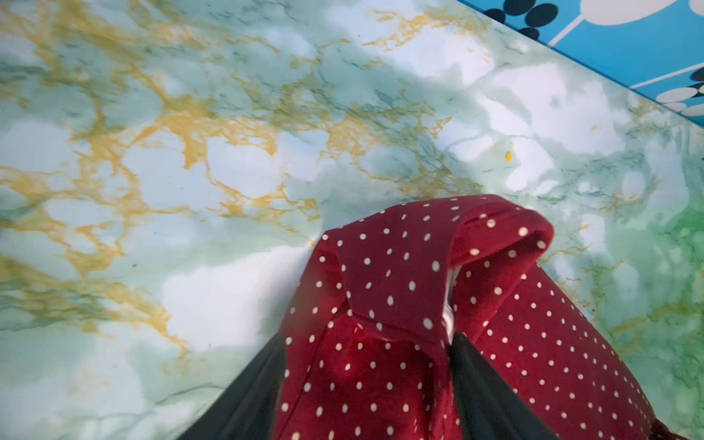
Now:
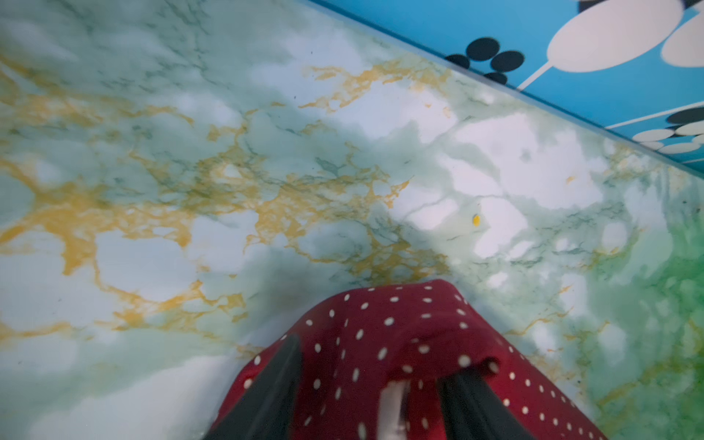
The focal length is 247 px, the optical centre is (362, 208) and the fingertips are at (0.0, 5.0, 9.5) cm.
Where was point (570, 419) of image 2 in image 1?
[586, 330]
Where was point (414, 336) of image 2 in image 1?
[483, 211]
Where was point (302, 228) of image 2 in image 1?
[363, 149]
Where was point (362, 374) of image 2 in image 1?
[434, 235]
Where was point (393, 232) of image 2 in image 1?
[437, 160]
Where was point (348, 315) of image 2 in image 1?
[412, 210]
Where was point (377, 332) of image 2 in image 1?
[445, 213]
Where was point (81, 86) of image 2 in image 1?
[195, 16]
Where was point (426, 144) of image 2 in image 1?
[467, 85]
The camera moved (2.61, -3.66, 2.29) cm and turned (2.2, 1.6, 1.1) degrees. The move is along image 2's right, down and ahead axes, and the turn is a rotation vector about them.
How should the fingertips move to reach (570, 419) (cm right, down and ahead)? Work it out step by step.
Match in image 1: (586, 330)
Lens distortion: small
With the camera's turn undone = (586, 330) rotated by (-2.2, -1.6, -1.1) degrees = (580, 335)
Disparity in y = 335 − 419 = -84 px
Pixels from centre = 335 − 208 = 127 px
Depth = (focal length × move down − pixels from centre × move ahead) / disparity = (247 × (-3.66) − 127 × 2.29) / (-84) = (-904.02 − 290.83) / (-84) = -1194.85 / (-84) = 14.2 cm
Right of the camera ≈ 11.9 cm
Down from the camera ≈ 11.5 cm
Offset = (right, down, depth) − fingertips = (11.9, 11.5, 14.2) − (0.0, 5.0, 9.5) = (11.9, 6.5, 4.7) cm
If I closed now, would that point be between the fingertips? no
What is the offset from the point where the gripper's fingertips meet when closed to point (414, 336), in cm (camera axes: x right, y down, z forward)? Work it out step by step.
Match in image 1: (483, 211)
Lens distortion: small
With the camera's turn undone = (483, 211) rotated by (-2.2, -1.6, -1.1) degrees = (475, 218)
Disparity in y = 218 − 336 = -118 px
Pixels from centre = 218 − 208 = 10 px
Depth = (focal length × move down − pixels from centre × move ahead) / disparity = (247 × (-3.66) − 10 × 2.29) / (-118) = (-904.02 − 22.9) / (-118) = -926.92 / (-118) = 7.9 cm
Right of the camera ≈ 1.7 cm
Down from the camera ≈ 3.8 cm
Offset = (right, down, depth) − fingertips = (1.7, 3.8, 7.9) − (0.0, 5.0, 9.5) = (1.7, -1.2, -1.6) cm
If I closed now, would that point be between the fingertips? no
